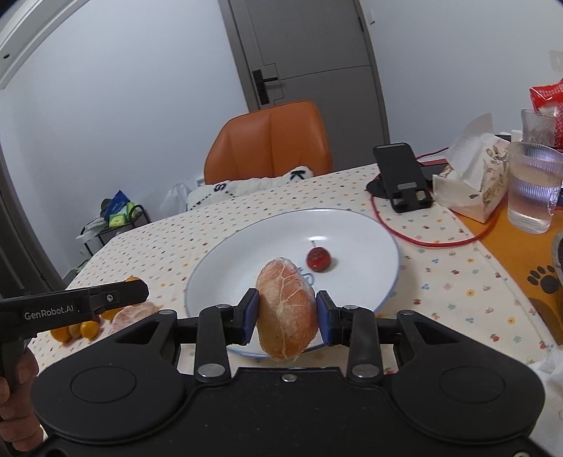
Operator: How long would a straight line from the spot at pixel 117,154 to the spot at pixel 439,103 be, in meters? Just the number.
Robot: 2.08
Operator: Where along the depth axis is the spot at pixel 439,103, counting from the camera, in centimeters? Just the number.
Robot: 93
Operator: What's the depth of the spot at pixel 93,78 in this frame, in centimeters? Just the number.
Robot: 128
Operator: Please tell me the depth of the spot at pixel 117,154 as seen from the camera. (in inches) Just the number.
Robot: 63
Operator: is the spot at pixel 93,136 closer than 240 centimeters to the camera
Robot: yes
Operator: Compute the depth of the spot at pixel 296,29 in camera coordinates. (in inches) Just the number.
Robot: 51
